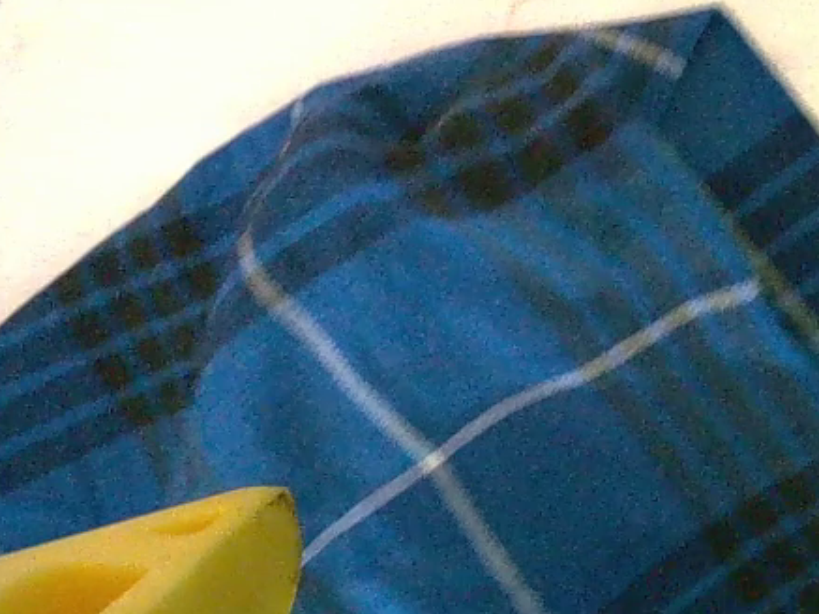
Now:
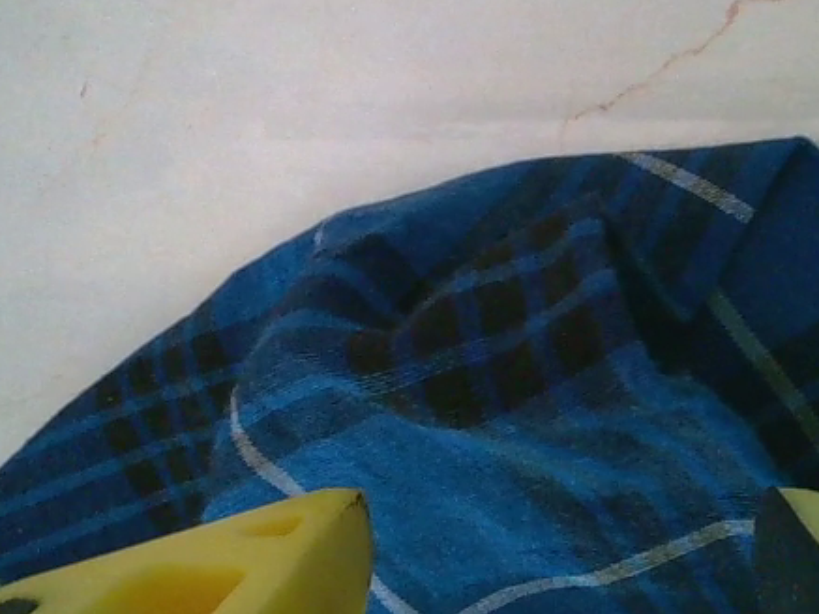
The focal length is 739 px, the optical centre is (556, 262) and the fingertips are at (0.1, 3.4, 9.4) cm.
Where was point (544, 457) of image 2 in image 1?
[545, 252]
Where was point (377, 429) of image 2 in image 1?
[396, 245]
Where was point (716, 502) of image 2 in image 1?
[683, 283]
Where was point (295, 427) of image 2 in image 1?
[311, 258]
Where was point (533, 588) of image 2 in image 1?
[526, 396]
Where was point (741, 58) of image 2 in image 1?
out of view
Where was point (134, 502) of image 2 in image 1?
[103, 396]
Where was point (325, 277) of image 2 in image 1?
[335, 116]
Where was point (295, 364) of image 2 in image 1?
[323, 183]
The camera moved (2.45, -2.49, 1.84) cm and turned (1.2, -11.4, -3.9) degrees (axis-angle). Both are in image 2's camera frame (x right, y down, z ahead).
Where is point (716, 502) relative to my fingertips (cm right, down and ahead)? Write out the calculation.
In image 1: (683, 283)
Lens distortion: small
Corrected for the turn = (683, 283) rotated by (-1.2, 11.4, 3.9) degrees = (840, 314)
Shift in y = 314 - 502 = -188 px
Pixels from centre = 314 - 262 = 52 px
Depth = (focal length × move down - pixels from centre × move ahead) / shift = (739 × (-2.49) - 52 × 1.84) / (-188) = (-1840.11 - 95.68) / (-188) = -1935.79 / (-188) = 10.3 cm
Right of the camera = (x - centre x) × depth / focal length = (716 - 556) × 10.3 / 739 = 2.2 cm
Down from the camera = (y - centre y) × depth / focal length = (502 - 262) × 10.3 / 739 = 3.3 cm
Offset = (right, down, depth) - fingertips = (2.2, 3.3, 10.3) - (0.1, 3.4, 9.4) = (2.1, -0.1, 0.9) cm
Between the fingers? maybe
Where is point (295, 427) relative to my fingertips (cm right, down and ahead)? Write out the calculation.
In image 1: (311, 258)
Lens distortion: small
Corrected for the turn = (311, 258) rotated by (-1.2, 11.4, 3.9) degrees = (466, 262)
Shift in x = 466 - 295 = 171 px
Pixels from centre = 466 - 556 = -90 px
Depth = (focal length × move right - pixels from centre × move ahead) / shift = (739 × 2.45 - (-90) × 1.84) / 171 = (1810.55 - (-165.6)) / 171 = 1976.15 / 171 = 11.6 cm
Right of the camera = (x - centre x) × depth / focal length = (295 - 556) × 11.6 / 739 = -4.1 cm
Down from the camera = (y - centre y) × depth / focal length = (427 - 262) × 11.6 / 739 = 2.6 cm
Offset = (right, down, depth) - fingertips = (-4.1, 2.6, 11.6) - (0.1, 3.4, 9.4) = (-4.2, -0.8, 2.2) cm
Between the fingers? no
